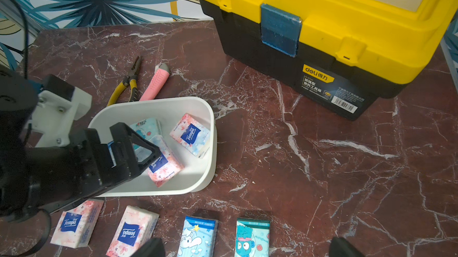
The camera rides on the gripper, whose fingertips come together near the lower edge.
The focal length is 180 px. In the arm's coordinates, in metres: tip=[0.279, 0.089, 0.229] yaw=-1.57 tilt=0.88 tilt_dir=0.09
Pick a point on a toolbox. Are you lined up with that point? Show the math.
Toolbox: pixel (351, 27)
Where the gripper would land if lowered straight down: (260, 235)
Gap right in the picture ≈ 0.119 m
Gap up in the picture ≈ 0.212 m
Picture right, in the arm's axes = (cos(yaw), sin(yaw)) = (cos(-1.57), sin(-1.57)) = (0.001, -1.000)
Picture up, in the arm's axes = (-sin(yaw), cos(yaw)) = (1.000, 0.001)
Move = gap right · picture right + gap up · picture up = 0.119 · (0.001, -1.000) + 0.212 · (1.000, 0.001) = (0.212, -0.119) m
New position = tip + move = (0.279, 0.089) + (0.212, -0.119) = (0.491, -0.030) m
Length of the move = √(0.212² + (-0.119)²) = 0.243 m
Lined up (within 0.02 m)? 0.243 ≥ 0.02, so no
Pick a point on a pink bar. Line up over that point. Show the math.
Pink bar: pixel (155, 82)
Where the gripper would land if lowered straight down: (260, 235)
Gap right in the picture ≈ -0.237 m
Gap up in the picture ≈ 0.302 m
Picture right, in the arm's axes = (cos(yaw), sin(yaw)) = (cos(-1.57), sin(-1.57)) = (0.001, -1.000)
Picture up, in the arm's axes = (-sin(yaw), cos(yaw)) = (1.000, 0.001)
Move = gap right · picture right + gap up · picture up = -0.237 · (0.001, -1.000) + 0.302 · (1.000, 0.001) = (0.302, 0.237) m
New position = tip + move = (0.279, 0.089) + (0.302, 0.237) = (0.581, 0.326) m
Length of the move = √(0.302² + 0.237²) = 0.384 m
Lined up before moving (within 0.02 m)? 0.384 ≥ 0.02, so no
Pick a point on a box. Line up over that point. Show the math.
Box: pixel (162, 101)
Where the gripper would land if lowered straight down: (260, 235)
Gap right in the picture ≈ -0.177 m
Gap up in the picture ≈ 0.214 m
Picture right, in the arm's axes = (cos(yaw), sin(yaw)) = (cos(-1.57), sin(-1.57)) = (0.001, -1.000)
Picture up, in the arm's axes = (-sin(yaw), cos(yaw)) = (1.000, 0.001)
Move = gap right · picture right + gap up · picture up = -0.177 · (0.001, -1.000) + 0.214 · (1.000, 0.001) = (0.214, 0.177) m
New position = tip + move = (0.279, 0.089) + (0.214, 0.177) = (0.493, 0.266) m
Length of the move = √(0.214² + 0.177²) = 0.278 m
Lined up before moving (within 0.02 m)? 0.278 ≥ 0.02, so no
